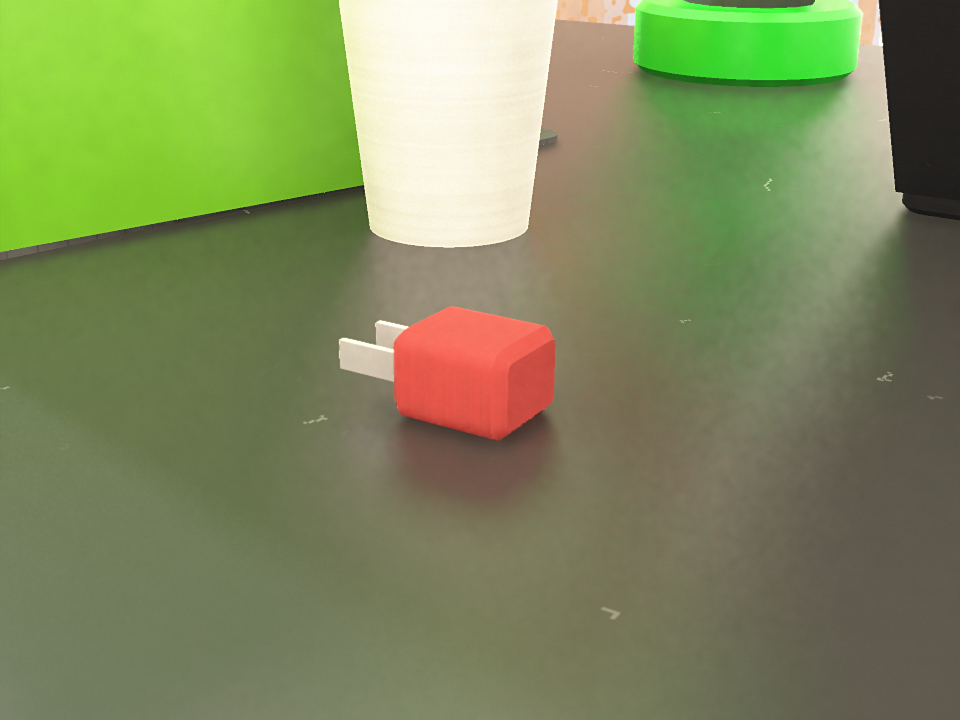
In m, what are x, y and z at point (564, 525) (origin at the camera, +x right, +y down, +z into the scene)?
(0.014, 0.028, 0.221)

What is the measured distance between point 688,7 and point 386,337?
42.0 cm

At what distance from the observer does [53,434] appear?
25.5 centimetres

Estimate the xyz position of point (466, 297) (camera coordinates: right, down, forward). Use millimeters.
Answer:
(-3, -16, 334)

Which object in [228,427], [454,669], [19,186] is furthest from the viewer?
[19,186]

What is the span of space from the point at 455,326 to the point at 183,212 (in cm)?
16.5

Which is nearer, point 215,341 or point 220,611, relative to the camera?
point 220,611

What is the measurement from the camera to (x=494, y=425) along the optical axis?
0.249 m

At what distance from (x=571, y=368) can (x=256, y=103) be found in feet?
0.540

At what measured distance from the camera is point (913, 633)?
191mm

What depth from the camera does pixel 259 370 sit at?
0.286 metres

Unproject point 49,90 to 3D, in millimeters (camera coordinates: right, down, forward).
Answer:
(-118, -74, 358)

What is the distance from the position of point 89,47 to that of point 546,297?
5.76 inches

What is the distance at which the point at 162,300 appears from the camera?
0.330 metres

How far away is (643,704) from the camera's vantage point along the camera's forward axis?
0.175 m

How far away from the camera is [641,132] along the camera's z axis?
0.531 meters

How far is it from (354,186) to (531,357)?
7.76 inches

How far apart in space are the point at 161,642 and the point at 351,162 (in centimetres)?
26.4

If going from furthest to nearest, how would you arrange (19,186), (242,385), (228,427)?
1. (19,186)
2. (242,385)
3. (228,427)

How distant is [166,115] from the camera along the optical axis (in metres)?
0.383

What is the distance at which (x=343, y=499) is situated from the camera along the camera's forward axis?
23.0cm

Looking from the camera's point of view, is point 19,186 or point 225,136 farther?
point 225,136
